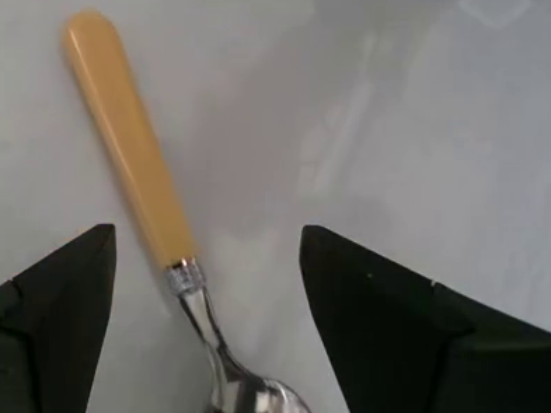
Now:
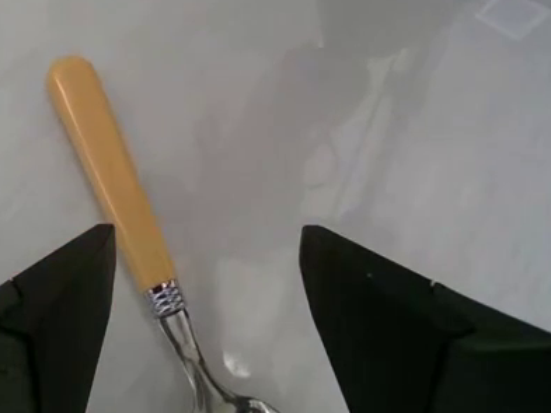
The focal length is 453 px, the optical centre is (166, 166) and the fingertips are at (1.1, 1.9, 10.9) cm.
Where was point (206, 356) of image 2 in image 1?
[227, 339]
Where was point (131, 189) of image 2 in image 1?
[149, 156]
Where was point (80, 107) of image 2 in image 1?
[99, 66]
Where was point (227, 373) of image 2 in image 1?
[246, 353]
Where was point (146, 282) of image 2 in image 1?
[165, 258]
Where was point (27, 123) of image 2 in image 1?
[36, 81]
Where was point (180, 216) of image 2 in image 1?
[192, 183]
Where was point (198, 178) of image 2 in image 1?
[205, 147]
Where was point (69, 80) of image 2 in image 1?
[85, 38]
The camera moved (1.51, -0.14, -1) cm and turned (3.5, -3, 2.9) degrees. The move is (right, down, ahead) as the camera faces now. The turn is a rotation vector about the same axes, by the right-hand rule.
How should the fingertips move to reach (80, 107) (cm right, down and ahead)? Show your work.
Match in image 1: (99, 66)
Lens distortion: small
With the camera's turn undone = (99, 66) rotated by (-3.5, 3, -2.9) degrees = (120, 98)
Parallax in x = 120 - 80 = 40 px
Pixels from centre = 120 - 166 = -46 px
Depth = (focal length * move right - pixels from centre * move ahead) / parallax = (453 * 1.51 - (-46) * (-1)) / 40 = (684.03 - 46) / 40 = 638.03 / 40 = 16.0 cm
Right of the camera = (x - centre x) * depth / focal length = (80 - 166) * 16.0 / 453 = -3.0 cm
Down from the camera = (y - centre y) * depth / focal length = (107 - 166) * 16.0 / 453 = -2.1 cm
Offset = (right, down, depth) - fingertips = (-3.0, -2.1, 16.0) - (1.1, 1.9, 10.9) = (-4.1, -4.0, 5.1) cm
Between the fingers? no
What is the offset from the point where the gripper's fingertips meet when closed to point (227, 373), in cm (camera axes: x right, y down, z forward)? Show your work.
Match in image 1: (246, 353)
Lens distortion: small
With the camera's turn undone = (246, 353) rotated by (-3.5, 3, -2.9) degrees = (284, 384)
Parallax in x = 284 - 227 = 57 px
Pixels from centre = 284 - 166 = 118 px
Depth = (focal length * move right - pixels from centre * move ahead) / parallax = (453 * 1.51 - 118 * (-1)) / 57 = (684.03 - (-118)) / 57 = 802.03 / 57 = 14.1 cm
Right of the camera = (x - centre x) * depth / focal length = (227 - 166) * 14.1 / 453 = 1.9 cm
Down from the camera = (y - centre y) * depth / focal length = (373 - 166) * 14.1 / 453 = 6.4 cm
Offset = (right, down, depth) - fingertips = (1.9, 6.4, 14.1) - (1.1, 1.9, 10.9) = (0.8, 4.5, 3.2) cm
Between the fingers? no
